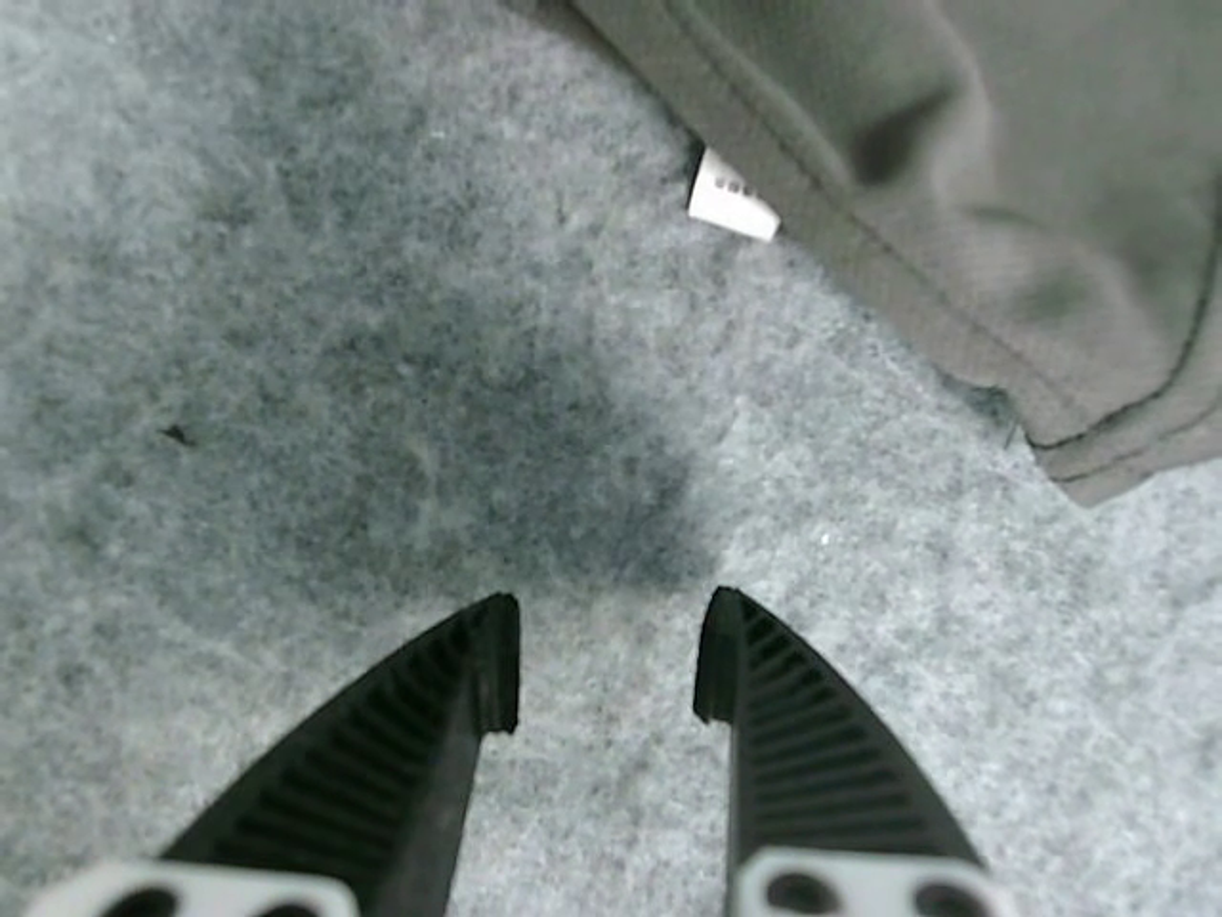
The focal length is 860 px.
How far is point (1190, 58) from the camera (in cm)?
14.1
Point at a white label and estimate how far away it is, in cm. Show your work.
Location: (736, 195)
Opposite edges: (693, 180), (771, 206)
Apparent size = √((771 − 693)² + (206 − 180)²) = 82 px
Actual size ≈ 1.3 cm
Distance = focal length × actual size ÷ apparent size = 860 × 1.3 ÷ 82 = 13.6 cm
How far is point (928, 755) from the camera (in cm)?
13.8
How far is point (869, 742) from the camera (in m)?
0.093
